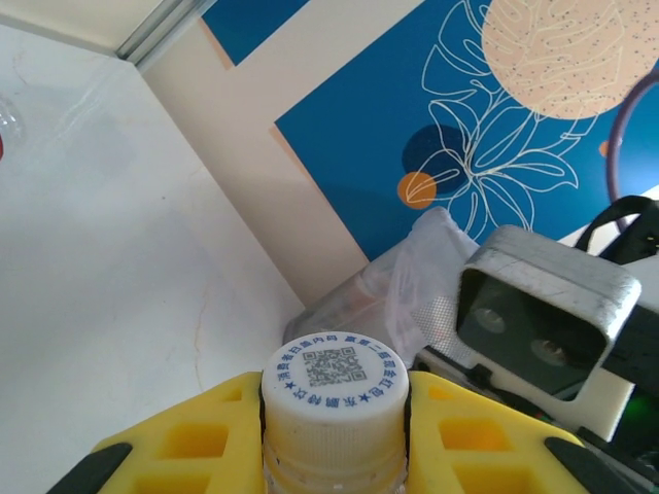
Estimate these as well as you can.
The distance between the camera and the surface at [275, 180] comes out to 69.8 centimetres.
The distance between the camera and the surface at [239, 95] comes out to 67.7 centimetres.
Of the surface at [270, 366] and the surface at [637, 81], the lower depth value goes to the surface at [270, 366].
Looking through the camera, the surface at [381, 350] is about 8.9 centimetres away.
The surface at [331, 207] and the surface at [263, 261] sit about 14.8 centimetres from each other.
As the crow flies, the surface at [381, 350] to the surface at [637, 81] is 67.7 centimetres.
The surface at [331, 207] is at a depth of 69.0 centimetres.
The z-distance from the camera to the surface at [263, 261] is 65.0 centimetres.
